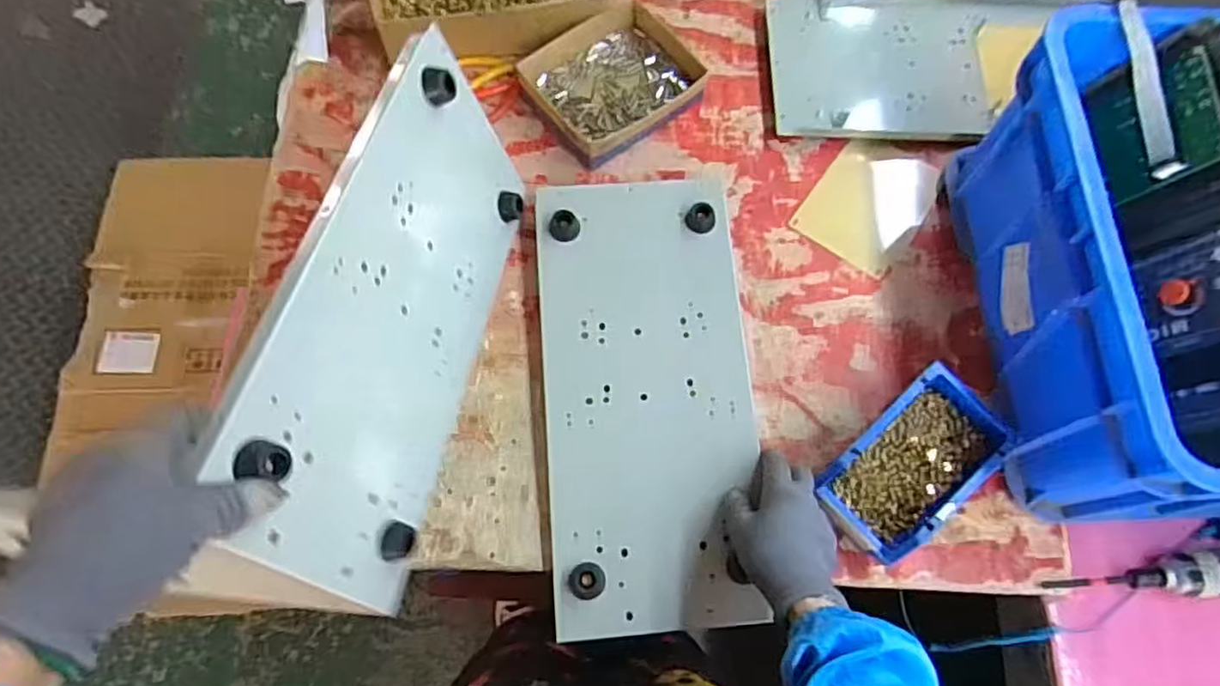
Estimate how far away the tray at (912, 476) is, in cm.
61.7
